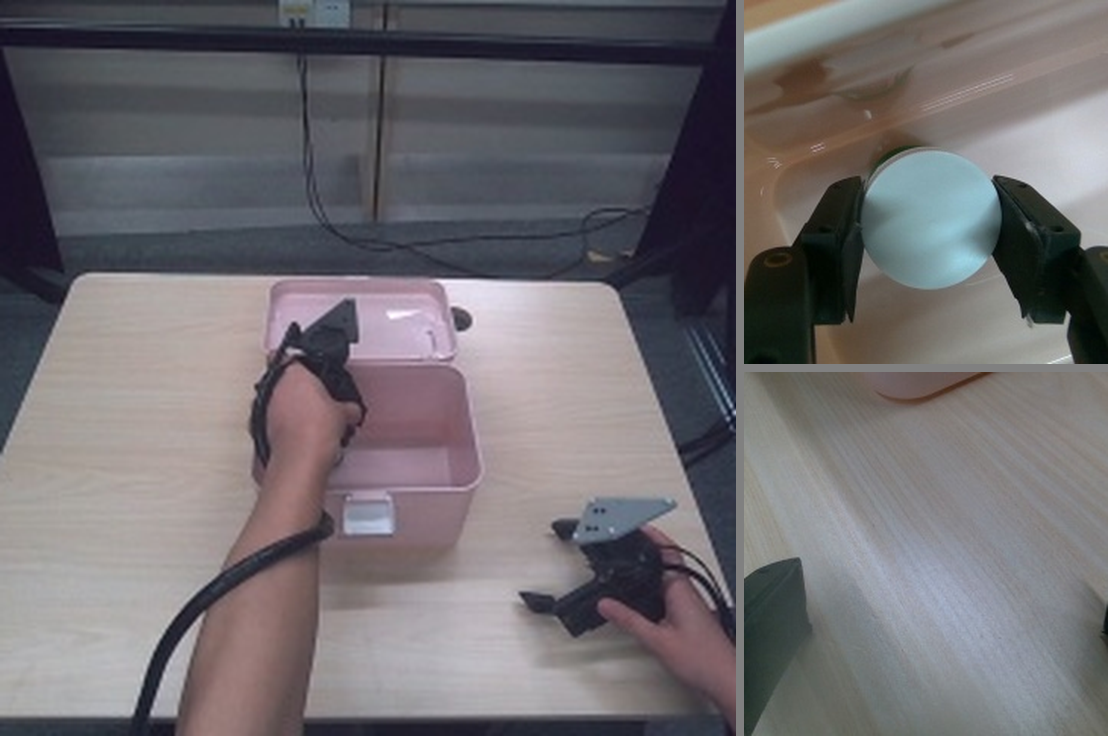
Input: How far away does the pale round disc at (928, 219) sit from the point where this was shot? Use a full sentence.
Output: Seen from the camera, the pale round disc at (928, 219) lies at a depth of 3.5 in.
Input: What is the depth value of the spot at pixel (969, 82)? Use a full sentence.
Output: The z-distance from the camera to the spot at pixel (969, 82) is 5.9 in.
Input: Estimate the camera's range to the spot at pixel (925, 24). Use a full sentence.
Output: The distance between the lens and the spot at pixel (925, 24) is 5.4 in.
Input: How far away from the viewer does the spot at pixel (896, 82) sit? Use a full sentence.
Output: The distance between the lens and the spot at pixel (896, 82) is 5.7 in.
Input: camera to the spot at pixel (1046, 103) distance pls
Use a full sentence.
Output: In this image, the depth of the spot at pixel (1046, 103) is roughly 6.2 in.
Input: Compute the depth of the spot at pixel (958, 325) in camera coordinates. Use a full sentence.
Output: The image puts the spot at pixel (958, 325) at a depth of 6.6 in.
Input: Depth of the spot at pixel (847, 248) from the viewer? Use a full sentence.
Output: The spot at pixel (847, 248) lies at roughly 3.0 in from the camera.
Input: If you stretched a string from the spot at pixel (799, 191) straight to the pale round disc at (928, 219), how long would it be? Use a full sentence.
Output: Taking depth into account, the spot at pixel (799, 191) and the pale round disc at (928, 219) are 3.2 in apart.
